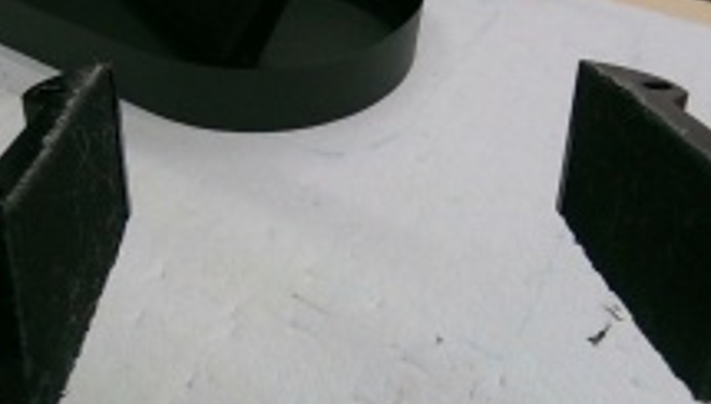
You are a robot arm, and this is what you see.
- Depth-wise, point 352,339 or point 213,64: which comes first?
- Point 352,339
- Distance of point 269,385 from the lens?
- Approx. 200 millimetres
- When you look at this picture and think about how far things are from the camera, which would you say is nearer, point 494,213 or point 67,276?
- Point 67,276
- Report the depth value at point 183,157.
- Approx. 268 millimetres
- what depth is point 497,94 at
- Approx. 316 millimetres
- Point 213,64 and point 269,385: distance?
- Approx. 154 millimetres
